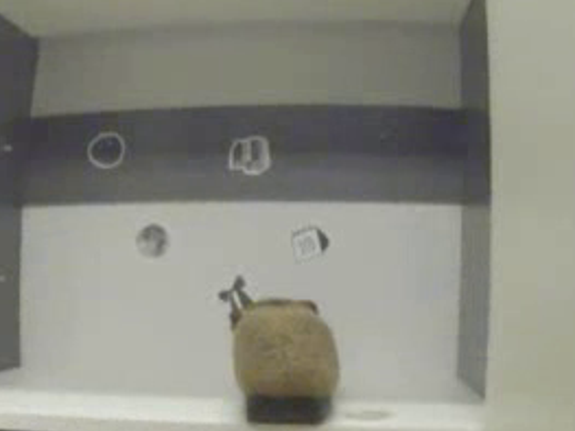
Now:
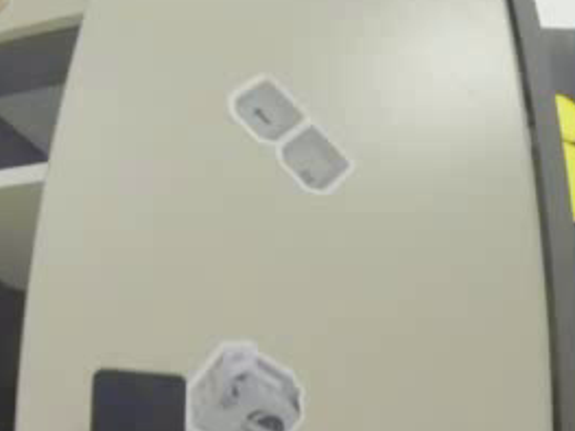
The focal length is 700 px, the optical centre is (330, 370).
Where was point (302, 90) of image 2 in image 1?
moved
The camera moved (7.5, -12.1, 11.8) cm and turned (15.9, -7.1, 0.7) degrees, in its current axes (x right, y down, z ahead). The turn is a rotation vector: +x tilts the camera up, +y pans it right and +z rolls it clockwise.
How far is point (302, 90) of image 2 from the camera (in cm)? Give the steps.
Same point in image 1: it moved, so can't triangulate
Depth ≈ 33.8 cm
